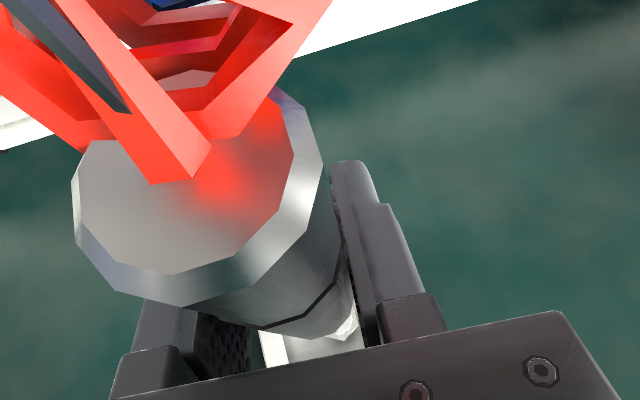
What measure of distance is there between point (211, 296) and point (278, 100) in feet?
0.08

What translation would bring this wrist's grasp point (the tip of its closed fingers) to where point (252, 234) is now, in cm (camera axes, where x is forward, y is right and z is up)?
(-8.7, 0.3, 0.3)

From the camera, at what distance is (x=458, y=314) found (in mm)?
266

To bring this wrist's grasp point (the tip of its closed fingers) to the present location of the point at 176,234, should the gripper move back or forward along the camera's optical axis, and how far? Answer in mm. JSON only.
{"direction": "back", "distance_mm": 86}

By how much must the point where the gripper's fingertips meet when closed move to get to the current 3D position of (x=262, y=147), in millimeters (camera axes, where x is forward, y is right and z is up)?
(-84, 4, 13)

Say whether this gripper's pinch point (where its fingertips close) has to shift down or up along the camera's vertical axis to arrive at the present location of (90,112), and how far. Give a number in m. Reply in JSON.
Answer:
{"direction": "up", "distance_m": 0.018}

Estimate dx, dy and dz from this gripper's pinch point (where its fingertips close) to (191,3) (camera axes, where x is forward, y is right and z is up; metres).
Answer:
(0.104, -0.063, 0.119)

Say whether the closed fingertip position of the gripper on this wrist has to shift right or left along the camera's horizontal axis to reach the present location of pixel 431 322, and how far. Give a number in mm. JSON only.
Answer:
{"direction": "right", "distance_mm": 30}

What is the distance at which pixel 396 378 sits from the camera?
0.06m

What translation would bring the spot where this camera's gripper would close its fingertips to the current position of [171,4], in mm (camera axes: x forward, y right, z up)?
(104, -74, 119)

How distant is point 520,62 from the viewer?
0.33m

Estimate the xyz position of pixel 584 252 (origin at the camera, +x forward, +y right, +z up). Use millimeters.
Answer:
(271, 174, -35)

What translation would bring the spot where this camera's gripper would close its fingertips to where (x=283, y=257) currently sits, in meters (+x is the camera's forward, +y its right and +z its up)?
(-0.084, 0.006, 0.001)

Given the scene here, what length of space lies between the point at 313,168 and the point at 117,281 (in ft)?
0.08

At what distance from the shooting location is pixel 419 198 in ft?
0.97

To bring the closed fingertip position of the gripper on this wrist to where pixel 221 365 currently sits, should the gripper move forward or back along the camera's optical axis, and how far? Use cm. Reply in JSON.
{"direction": "back", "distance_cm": 3.8}

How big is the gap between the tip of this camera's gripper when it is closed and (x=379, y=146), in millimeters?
197

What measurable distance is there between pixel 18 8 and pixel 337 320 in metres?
0.12

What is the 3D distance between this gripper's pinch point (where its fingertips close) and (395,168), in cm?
19.0

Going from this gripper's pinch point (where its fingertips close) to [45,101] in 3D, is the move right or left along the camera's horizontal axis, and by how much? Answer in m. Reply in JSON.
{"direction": "left", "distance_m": 0.022}
